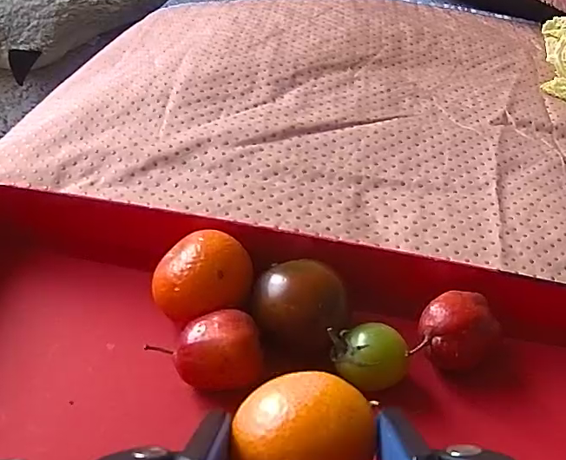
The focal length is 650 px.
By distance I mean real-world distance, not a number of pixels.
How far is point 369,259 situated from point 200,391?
8.6 cm

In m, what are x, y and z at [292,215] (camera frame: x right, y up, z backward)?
(0.005, 0.007, -0.321)

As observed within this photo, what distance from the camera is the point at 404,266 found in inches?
10.24

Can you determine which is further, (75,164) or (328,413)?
(75,164)

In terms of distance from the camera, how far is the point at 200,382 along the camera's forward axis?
224 millimetres

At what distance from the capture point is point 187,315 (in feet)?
0.781

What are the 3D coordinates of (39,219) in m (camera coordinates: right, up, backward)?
(-0.110, 0.006, -0.279)

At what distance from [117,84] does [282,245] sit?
203 mm

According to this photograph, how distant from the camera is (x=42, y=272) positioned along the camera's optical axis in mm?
272

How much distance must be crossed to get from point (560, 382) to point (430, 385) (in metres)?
0.059

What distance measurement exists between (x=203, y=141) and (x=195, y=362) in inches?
6.55

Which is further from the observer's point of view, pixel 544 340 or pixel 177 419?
pixel 544 340

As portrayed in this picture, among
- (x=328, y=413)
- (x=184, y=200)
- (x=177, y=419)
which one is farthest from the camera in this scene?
(x=184, y=200)

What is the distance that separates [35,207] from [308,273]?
0.129 meters

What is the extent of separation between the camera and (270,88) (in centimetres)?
40.9

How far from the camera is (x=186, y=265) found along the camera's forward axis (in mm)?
239

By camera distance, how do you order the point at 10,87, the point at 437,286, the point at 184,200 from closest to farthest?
the point at 437,286
the point at 184,200
the point at 10,87

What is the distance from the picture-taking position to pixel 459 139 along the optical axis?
0.386 metres

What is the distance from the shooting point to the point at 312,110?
393 mm

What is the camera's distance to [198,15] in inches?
20.86

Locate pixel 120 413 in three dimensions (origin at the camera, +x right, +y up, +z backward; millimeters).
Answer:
(-59, -66, -222)

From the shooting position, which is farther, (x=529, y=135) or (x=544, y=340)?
(x=529, y=135)

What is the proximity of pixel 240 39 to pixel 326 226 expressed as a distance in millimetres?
203
